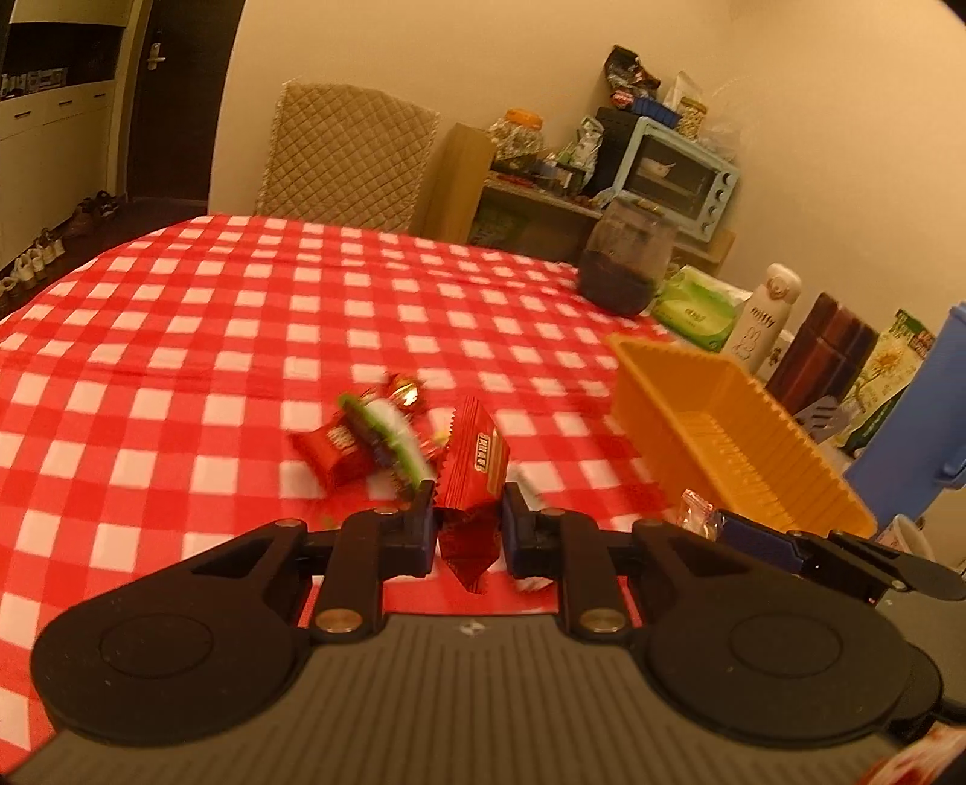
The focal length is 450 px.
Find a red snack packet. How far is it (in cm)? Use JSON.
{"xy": [474, 467], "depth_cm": 13.8}
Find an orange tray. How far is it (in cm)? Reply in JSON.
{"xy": [709, 432], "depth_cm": 44.3}
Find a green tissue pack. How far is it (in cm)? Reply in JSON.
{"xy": [699, 306], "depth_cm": 65.6}
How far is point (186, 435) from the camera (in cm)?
24.5
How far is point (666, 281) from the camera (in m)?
0.68
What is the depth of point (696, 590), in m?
0.06
